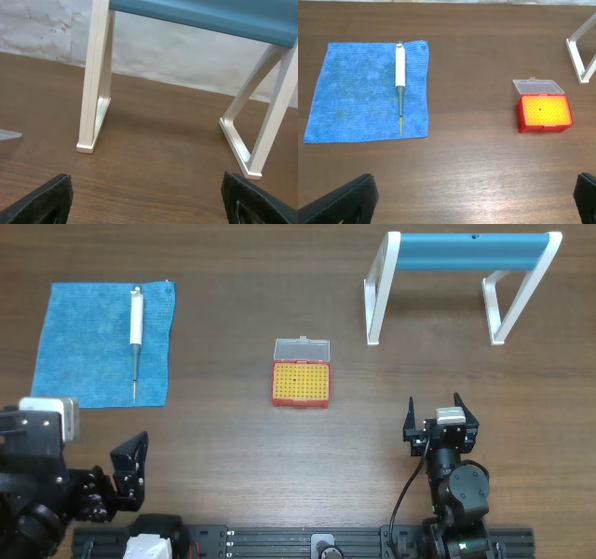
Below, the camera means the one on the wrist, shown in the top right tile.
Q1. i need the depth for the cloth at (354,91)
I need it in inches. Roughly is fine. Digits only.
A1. 22

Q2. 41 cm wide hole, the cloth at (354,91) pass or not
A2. yes

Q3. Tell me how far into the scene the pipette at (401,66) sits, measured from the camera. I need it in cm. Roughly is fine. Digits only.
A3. 56

